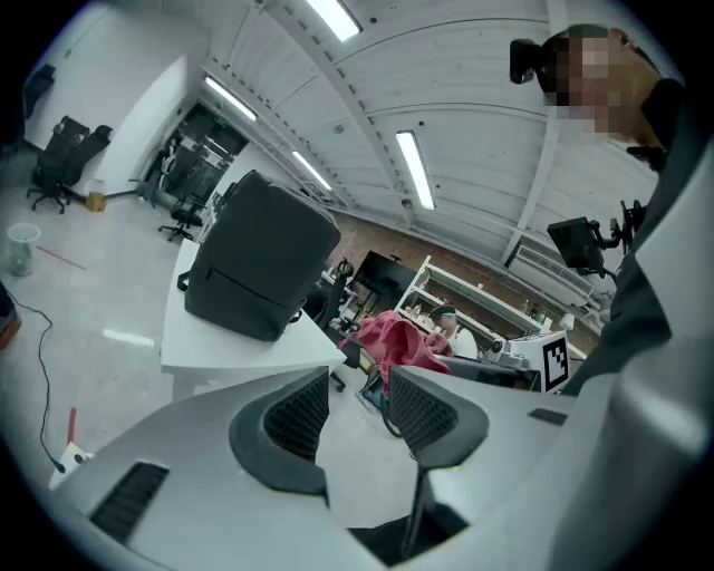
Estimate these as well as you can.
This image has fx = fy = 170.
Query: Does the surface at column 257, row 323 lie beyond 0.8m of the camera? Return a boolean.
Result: false
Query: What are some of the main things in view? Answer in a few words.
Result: Backpack, white table, pink cloth, office chairs, shelves, people
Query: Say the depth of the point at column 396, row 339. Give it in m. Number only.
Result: 0.17
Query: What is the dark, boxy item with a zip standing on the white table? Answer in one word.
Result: Backpack
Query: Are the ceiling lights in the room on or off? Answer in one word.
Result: On
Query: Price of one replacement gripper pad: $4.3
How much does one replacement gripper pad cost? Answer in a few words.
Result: $4.3
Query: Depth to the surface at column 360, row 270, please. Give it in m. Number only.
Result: 3.67
